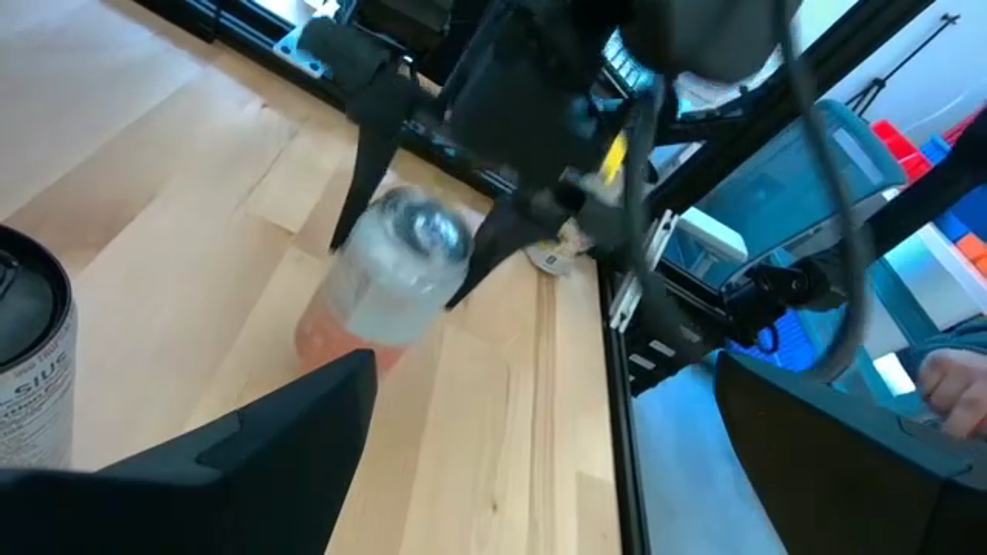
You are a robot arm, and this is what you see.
In this image, the can at pixel [39, 324] sits on the gripper's left.
